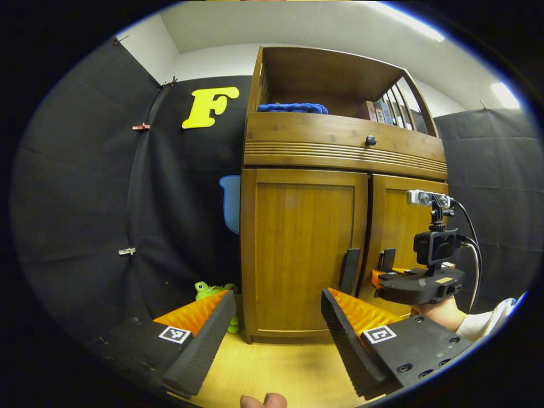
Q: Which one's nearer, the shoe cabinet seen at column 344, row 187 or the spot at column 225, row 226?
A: shoe cabinet seen at column 344, row 187
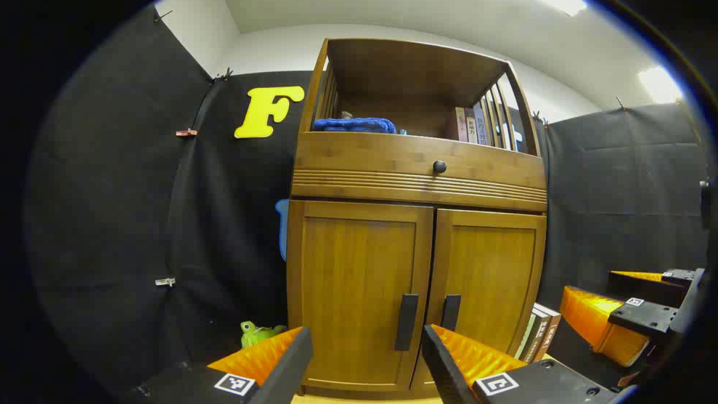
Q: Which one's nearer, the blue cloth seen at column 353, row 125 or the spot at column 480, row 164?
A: spot at column 480, row 164
